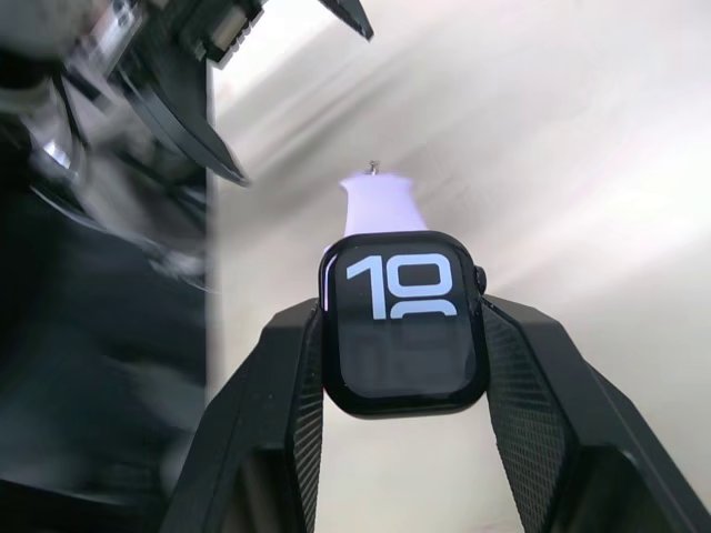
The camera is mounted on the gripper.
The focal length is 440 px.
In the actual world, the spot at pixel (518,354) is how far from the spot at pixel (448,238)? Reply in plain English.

My estimate is 3 centimetres.

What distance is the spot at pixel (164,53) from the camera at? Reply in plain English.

It's roughly 17 centimetres from the lens.

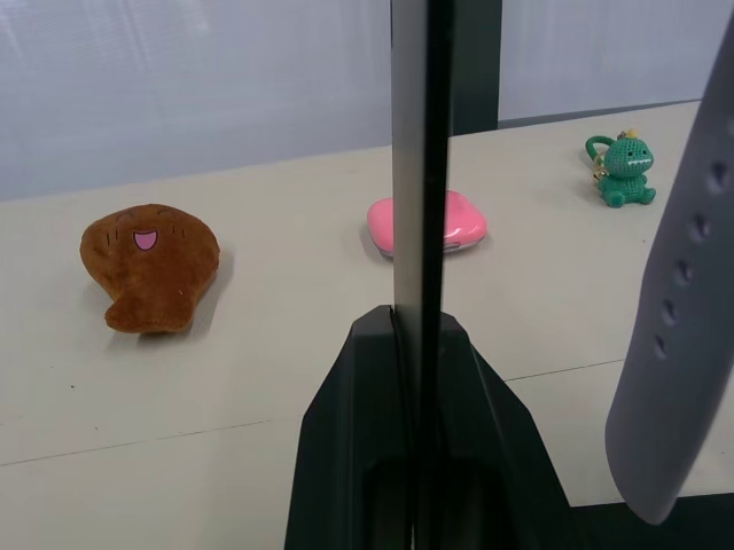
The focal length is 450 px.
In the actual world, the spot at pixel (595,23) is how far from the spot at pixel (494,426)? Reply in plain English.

My estimate is 80 centimetres.

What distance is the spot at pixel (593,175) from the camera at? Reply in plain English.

It's roughly 38 centimetres from the lens.

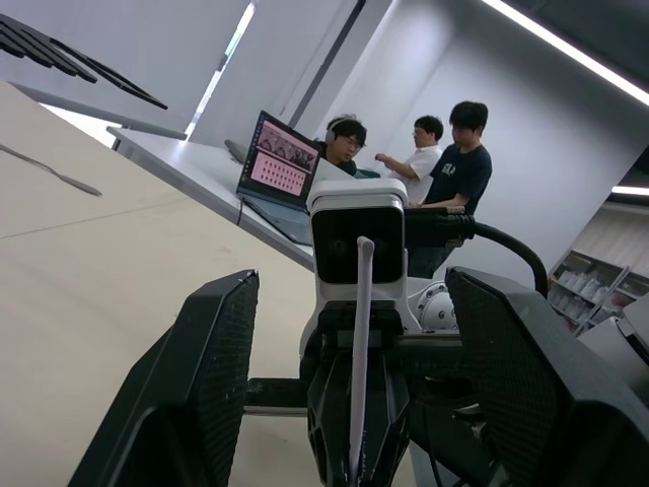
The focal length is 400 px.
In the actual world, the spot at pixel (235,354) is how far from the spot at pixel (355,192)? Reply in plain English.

My estimate is 11 centimetres.

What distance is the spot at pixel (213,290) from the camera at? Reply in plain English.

It's roughly 8 centimetres from the lens.

